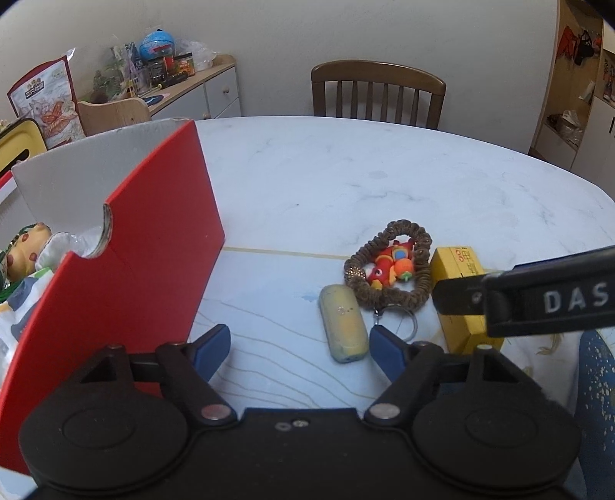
> please estimate depth for the worktop at x=346, y=173
Report lengths in millimetres. Return JSON.
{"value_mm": 290}
> Which object, the yellow oblong case at x=342, y=321 or point x=118, y=257, has more distance to the camera? Return JSON.
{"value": "yellow oblong case at x=342, y=321"}
> what depth is point x=395, y=143 at
Report lengths in millimetres. Return JSON.
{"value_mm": 344}
